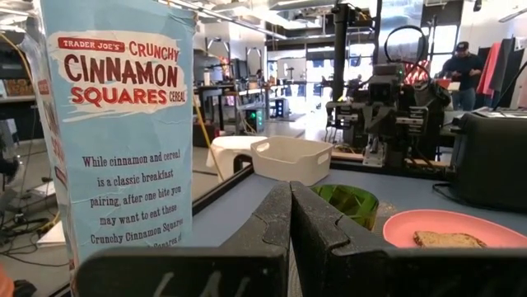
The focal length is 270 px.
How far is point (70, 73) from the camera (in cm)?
9.6
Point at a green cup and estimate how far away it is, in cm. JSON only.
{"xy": [356, 202], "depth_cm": 34.2}
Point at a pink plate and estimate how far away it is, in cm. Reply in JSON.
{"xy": [423, 219], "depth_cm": 43.9}
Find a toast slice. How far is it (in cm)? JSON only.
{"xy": [429, 239], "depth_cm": 38.9}
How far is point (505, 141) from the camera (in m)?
0.47
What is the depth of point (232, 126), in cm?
493.8
